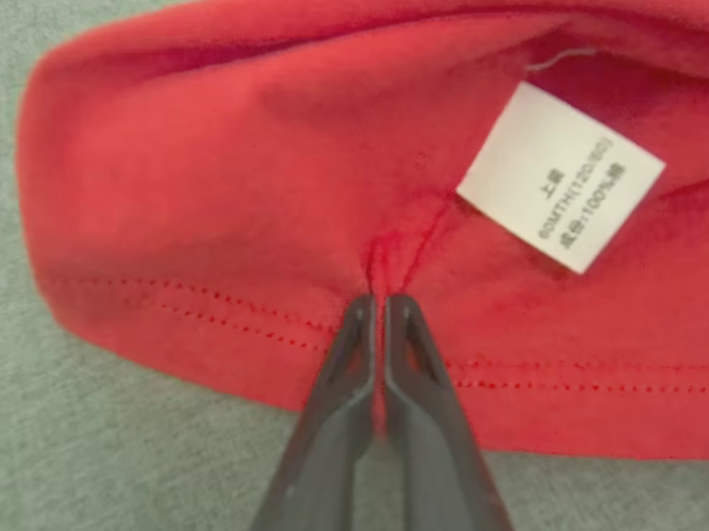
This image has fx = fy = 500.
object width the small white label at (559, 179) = 3 cm
